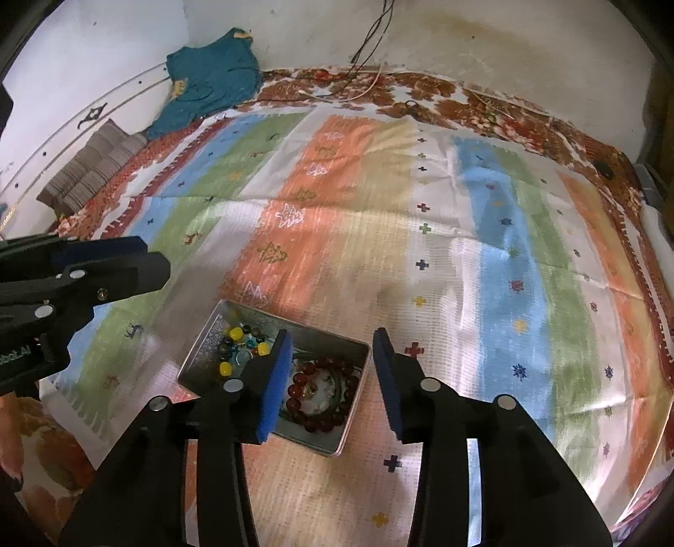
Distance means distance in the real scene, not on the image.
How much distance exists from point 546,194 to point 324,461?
637 millimetres

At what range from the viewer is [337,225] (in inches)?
13.89

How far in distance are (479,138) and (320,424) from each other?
0.72 m

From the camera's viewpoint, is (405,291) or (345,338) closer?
(345,338)

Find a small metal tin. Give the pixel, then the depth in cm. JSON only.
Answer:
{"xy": [323, 438], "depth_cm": 20.0}

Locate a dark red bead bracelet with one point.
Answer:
(320, 398)

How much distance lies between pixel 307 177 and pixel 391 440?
0.40m

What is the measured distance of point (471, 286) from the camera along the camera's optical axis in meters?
0.29

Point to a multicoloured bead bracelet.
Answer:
(242, 347)

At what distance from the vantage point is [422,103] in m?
0.63

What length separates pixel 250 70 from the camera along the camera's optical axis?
0.72 m

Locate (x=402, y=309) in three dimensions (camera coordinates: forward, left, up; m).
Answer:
(0.278, -0.073, -0.037)

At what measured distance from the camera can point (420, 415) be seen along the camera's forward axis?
0.07 m

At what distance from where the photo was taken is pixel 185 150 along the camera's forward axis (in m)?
0.53

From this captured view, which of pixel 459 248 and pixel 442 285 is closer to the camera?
pixel 442 285

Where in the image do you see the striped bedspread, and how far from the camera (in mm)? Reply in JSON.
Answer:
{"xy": [464, 236], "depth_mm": 327}

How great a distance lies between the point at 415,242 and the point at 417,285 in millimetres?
67

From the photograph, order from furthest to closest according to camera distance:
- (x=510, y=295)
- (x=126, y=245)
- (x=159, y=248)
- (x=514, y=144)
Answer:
(x=514, y=144), (x=159, y=248), (x=510, y=295), (x=126, y=245)

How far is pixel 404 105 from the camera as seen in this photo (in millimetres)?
626

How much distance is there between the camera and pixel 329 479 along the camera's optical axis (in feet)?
0.57

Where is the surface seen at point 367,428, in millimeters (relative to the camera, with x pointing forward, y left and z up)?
(203, -27, -137)
